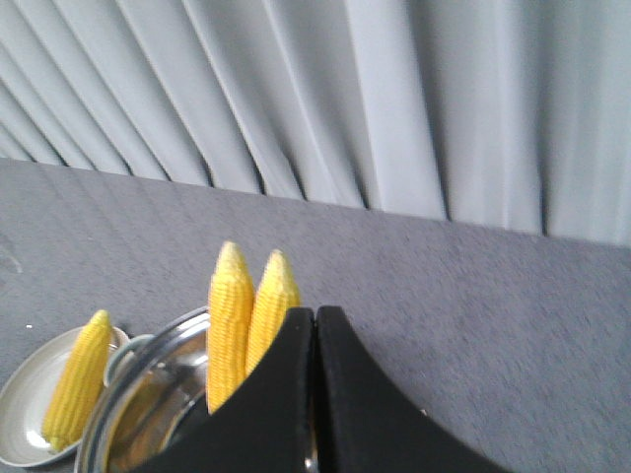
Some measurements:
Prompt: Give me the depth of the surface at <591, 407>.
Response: approximately 461 mm

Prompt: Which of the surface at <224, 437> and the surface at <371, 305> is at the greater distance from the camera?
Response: the surface at <371, 305>

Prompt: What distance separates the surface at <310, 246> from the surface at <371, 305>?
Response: approximately 159 mm

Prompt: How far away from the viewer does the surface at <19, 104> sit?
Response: approximately 1118 mm

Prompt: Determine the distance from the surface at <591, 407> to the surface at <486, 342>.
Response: approximately 114 mm

